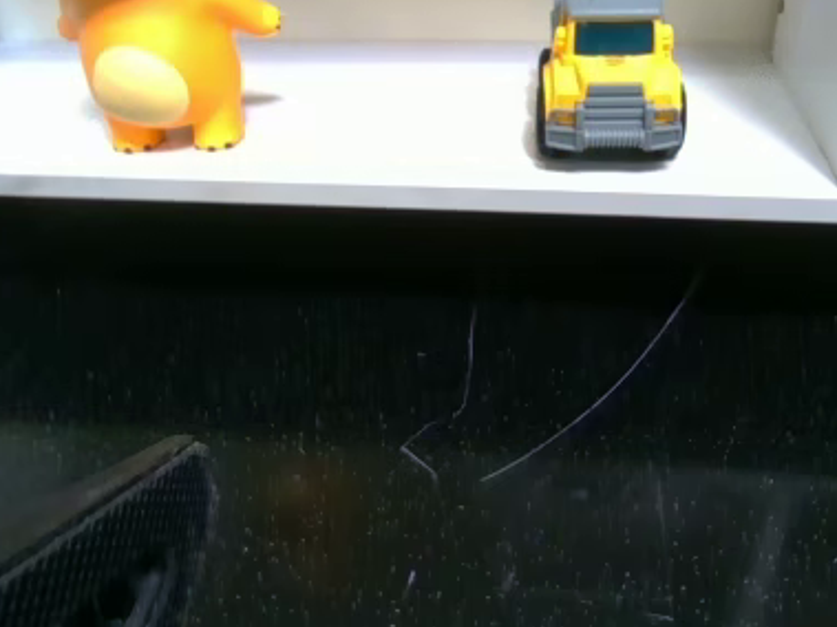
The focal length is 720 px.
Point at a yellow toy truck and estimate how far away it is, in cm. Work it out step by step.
Pixel: (608, 71)
Edges: (539, 58), (672, 58)
Apparent size = 672 - 539 = 133 px
Real size ≈ 5.5 cm
Depth = focal length * real size / apparent size = 720 * 5.5 / 133 = 29.8 cm
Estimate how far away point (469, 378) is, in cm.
34.5
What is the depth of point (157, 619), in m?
0.09
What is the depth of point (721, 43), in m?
0.45
